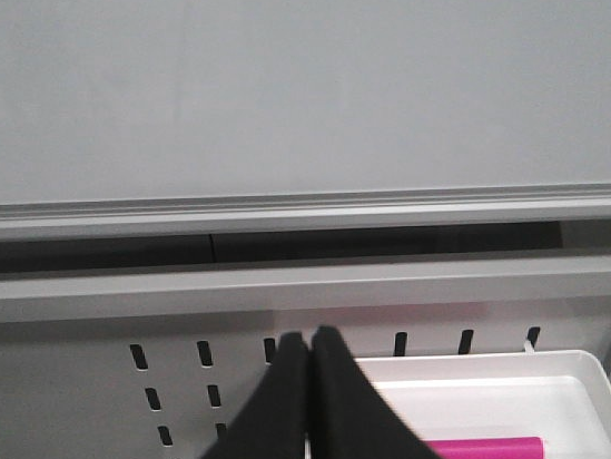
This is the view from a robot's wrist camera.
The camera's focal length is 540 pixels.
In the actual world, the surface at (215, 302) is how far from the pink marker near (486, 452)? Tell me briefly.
Around 168 mm, point to point.
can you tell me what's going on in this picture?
a dark gripper points toward a grey metal surface with rows of black slots, next to a white tray holding a bright pink object, with smooth grey panels above.
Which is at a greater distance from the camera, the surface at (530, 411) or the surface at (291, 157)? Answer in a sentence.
The surface at (530, 411) sits farther back.
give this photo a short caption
gripper in front of grey metal panels
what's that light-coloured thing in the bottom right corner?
it's a white tray with raised edges, partly cut off by the frame.
